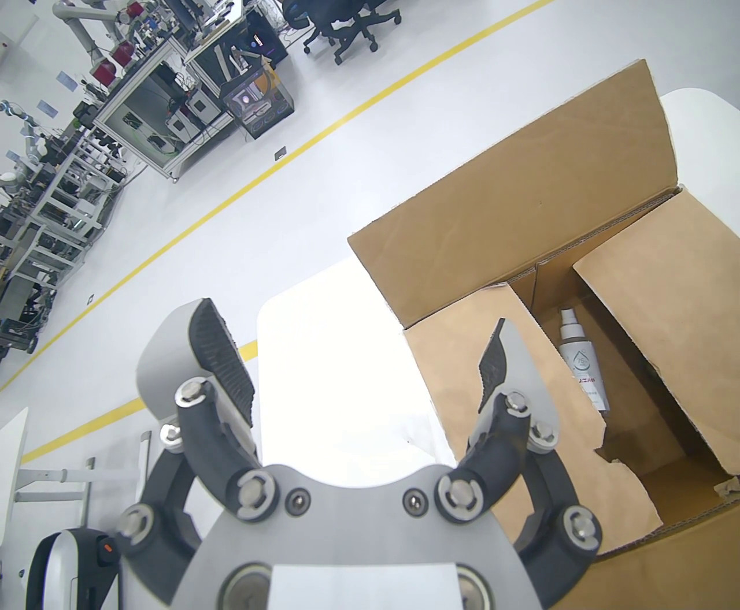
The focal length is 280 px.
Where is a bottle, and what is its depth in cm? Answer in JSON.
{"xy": [576, 350], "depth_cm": 33.2}
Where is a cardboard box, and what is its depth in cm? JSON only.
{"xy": [584, 189], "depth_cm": 26.3}
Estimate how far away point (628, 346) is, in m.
0.333
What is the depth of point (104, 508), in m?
1.540
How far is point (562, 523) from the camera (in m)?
0.064
